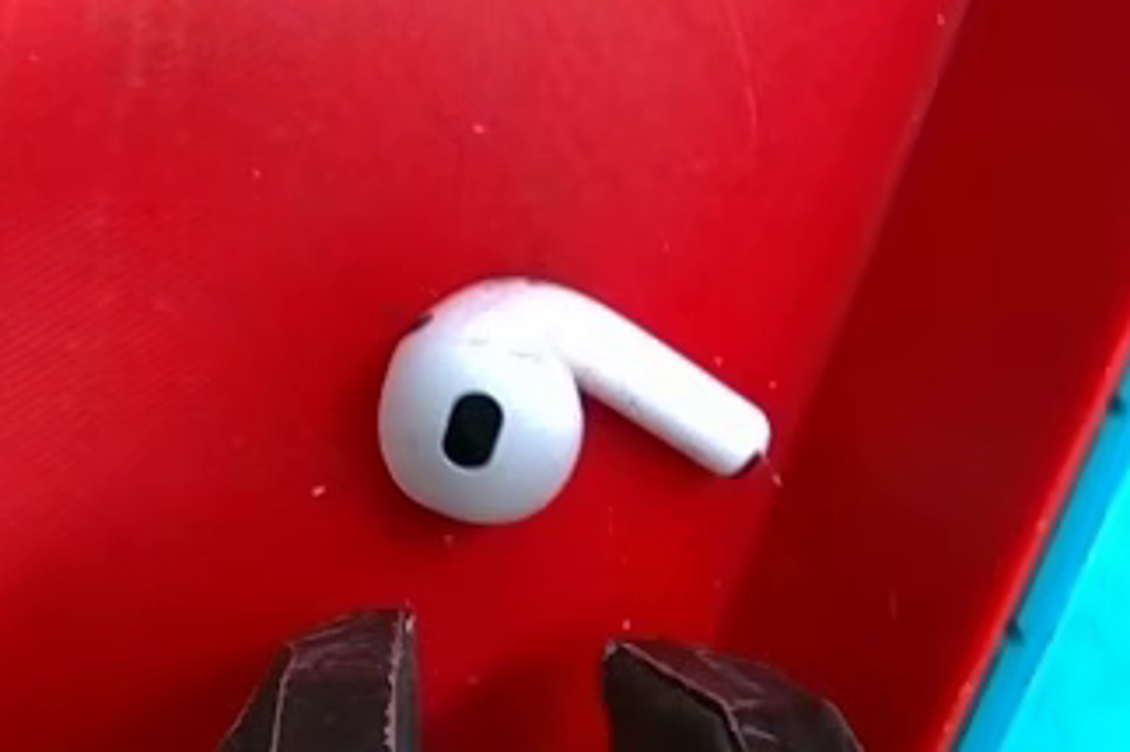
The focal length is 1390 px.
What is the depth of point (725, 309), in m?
0.104
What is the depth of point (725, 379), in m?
0.106
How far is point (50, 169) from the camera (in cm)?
9.1
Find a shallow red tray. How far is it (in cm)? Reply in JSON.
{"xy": [610, 40], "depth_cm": 9.5}
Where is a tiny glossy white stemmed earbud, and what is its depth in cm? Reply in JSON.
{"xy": [484, 389], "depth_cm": 9.2}
